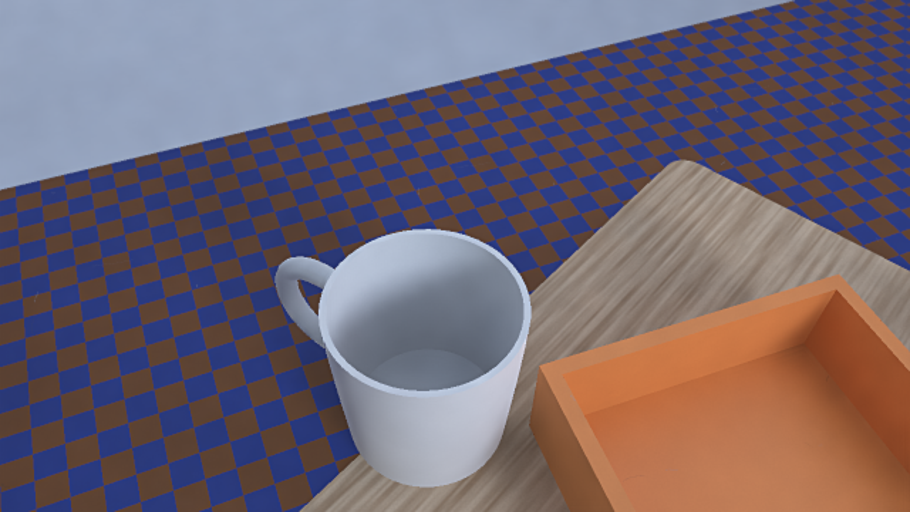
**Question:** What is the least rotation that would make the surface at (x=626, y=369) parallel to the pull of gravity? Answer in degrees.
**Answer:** 0

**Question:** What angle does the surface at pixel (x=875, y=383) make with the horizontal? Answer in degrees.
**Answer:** 90

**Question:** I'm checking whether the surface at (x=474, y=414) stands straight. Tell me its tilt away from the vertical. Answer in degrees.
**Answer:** 3

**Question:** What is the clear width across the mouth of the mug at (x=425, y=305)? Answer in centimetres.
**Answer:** 8

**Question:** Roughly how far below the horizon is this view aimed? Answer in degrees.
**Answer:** 48

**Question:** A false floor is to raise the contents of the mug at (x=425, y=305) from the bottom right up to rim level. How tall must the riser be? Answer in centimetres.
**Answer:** 8

